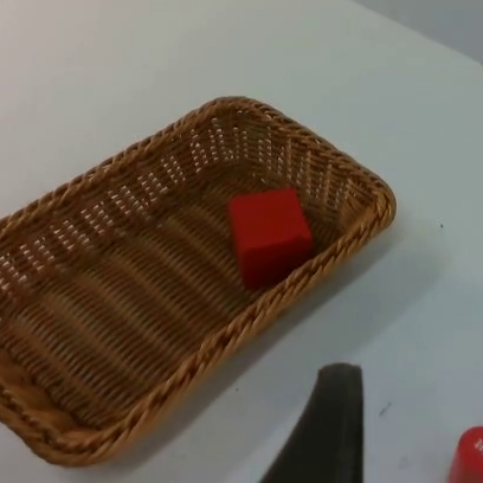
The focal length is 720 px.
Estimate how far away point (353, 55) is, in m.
0.78
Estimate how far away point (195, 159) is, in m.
0.60
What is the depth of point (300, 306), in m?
0.54
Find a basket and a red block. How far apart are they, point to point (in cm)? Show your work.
Basket: at (104, 296), depth ~ 52.6 cm
Red block: at (270, 227), depth ~ 50.6 cm
Difference in the image plane ~ 13.2 cm
Depth difference = 52.6 - 50.6 = 2.0 cm
Straight-line distance = sqrt(difference in the image plane**2 + depth difference**2) = sqrt(13.2**2 + 2.0**2) = 13.4 cm
